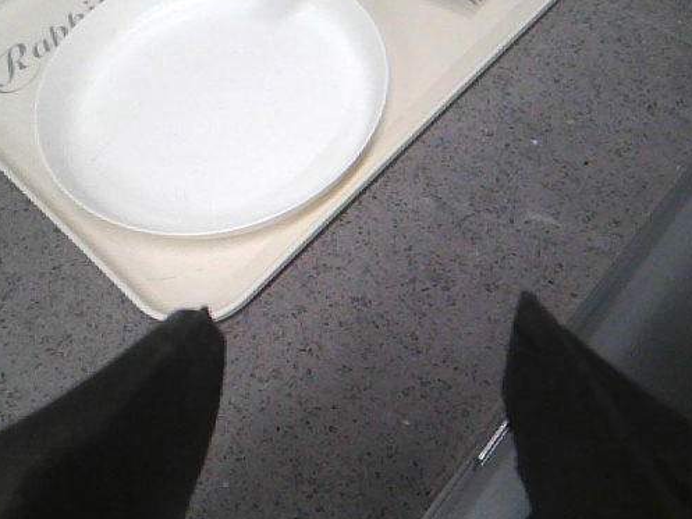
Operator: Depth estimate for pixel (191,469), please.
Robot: Approximately 111 mm.
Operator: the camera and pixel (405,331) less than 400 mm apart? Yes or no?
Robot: Yes
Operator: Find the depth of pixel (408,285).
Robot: Roughly 317 mm.
